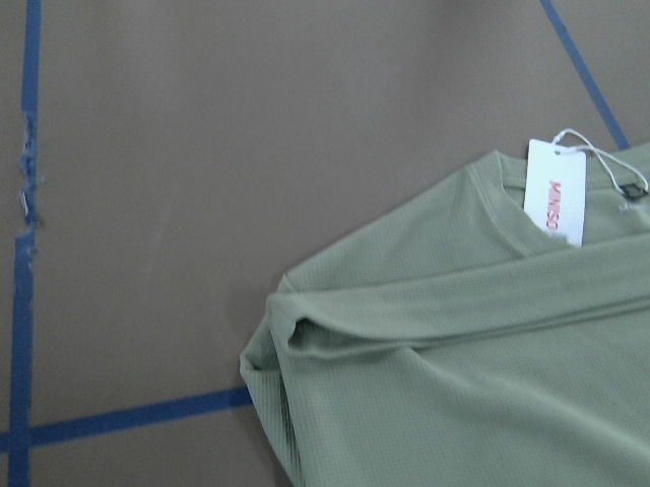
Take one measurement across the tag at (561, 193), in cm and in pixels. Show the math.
Real span ≈ 4.0 cm
Endpoints: (525, 190), (584, 195)
Apparent span = √((584 − 525)² + (195 − 190)²) = 59 px
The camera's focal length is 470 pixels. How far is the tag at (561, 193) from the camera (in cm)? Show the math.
Distance from the camera = focal length × real span / apparent span = 470 × 4.0 / 59 = 31.9 cm
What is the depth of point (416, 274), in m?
0.280
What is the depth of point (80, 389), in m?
0.238
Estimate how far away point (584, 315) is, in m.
0.277
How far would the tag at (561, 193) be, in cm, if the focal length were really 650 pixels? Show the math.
Distance from the camera = focal length × real span / apparent span = 650 × 4.0 / 59 = 44.1 cm
